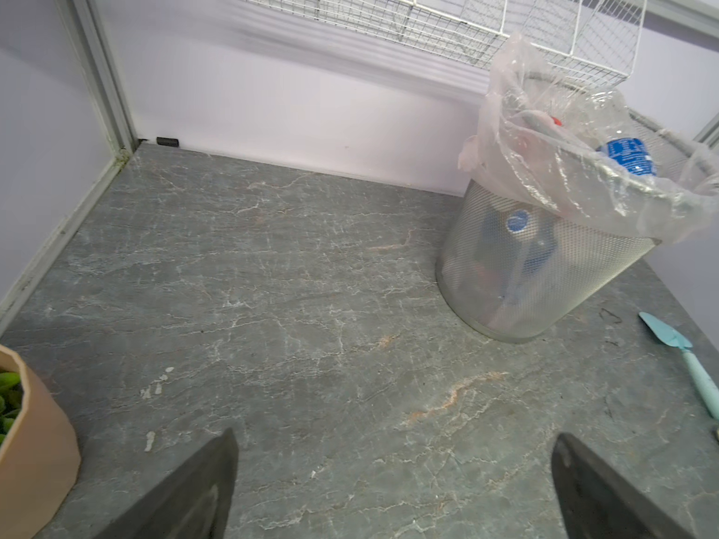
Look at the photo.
> Work out how far the gripper fingertips are from the plant pot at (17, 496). Use inches.
10.9 inches
